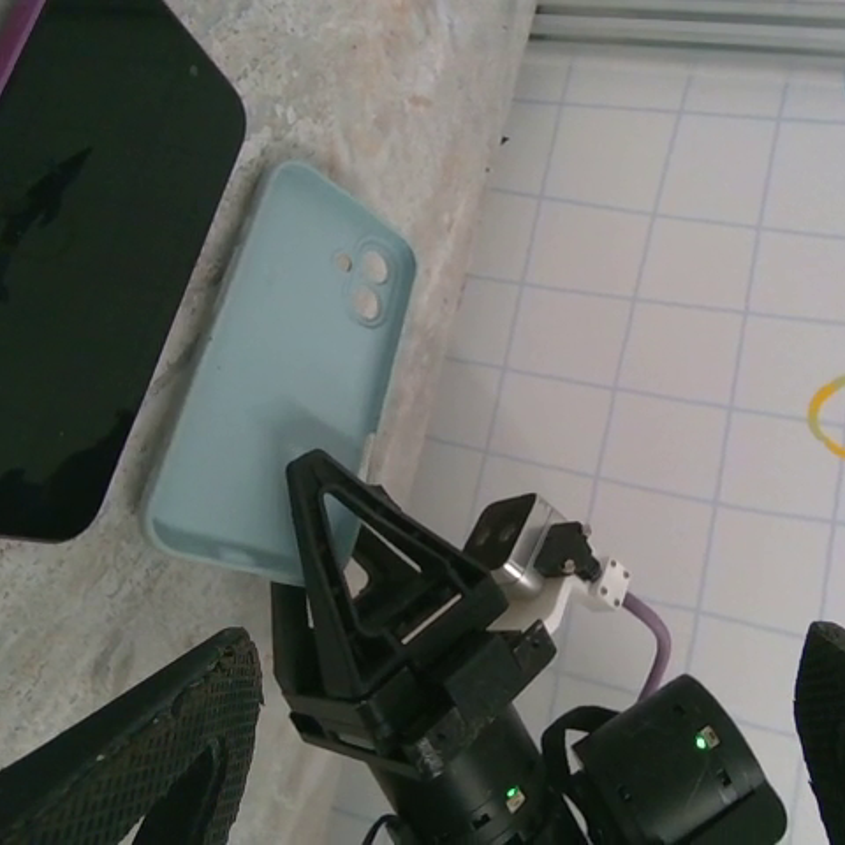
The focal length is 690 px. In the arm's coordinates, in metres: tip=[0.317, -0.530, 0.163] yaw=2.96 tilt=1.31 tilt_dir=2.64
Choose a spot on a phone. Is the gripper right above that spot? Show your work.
Phone: at (104, 127)
Where the gripper would land: left of the picture
Gap right in the picture ~ 0.100 m
Gap up in the picture ~ 0.022 m
Picture right, in the arm's axes = (cos(yaw), sin(yaw)) = (cos(2.96), sin(2.96)) = (-0.984, 0.181)
Picture up, in the arm's axes = (-sin(yaw), cos(yaw)) = (-0.181, -0.984)
Move = gap right * picture right + gap up * picture up = 0.100 * (-0.984, 0.181) + 0.022 * (-0.181, -0.984) = (-0.102, -0.004) m
Goal = tip + move = (0.317, -0.530) + (-0.102, -0.004) = (0.215, -0.534) m
Distance to move = sqrt((-0.102)**2 + (-0.004)**2) = 0.102 m
Lined up (within 0.02 m)? 0.102 >= 0.02, so no
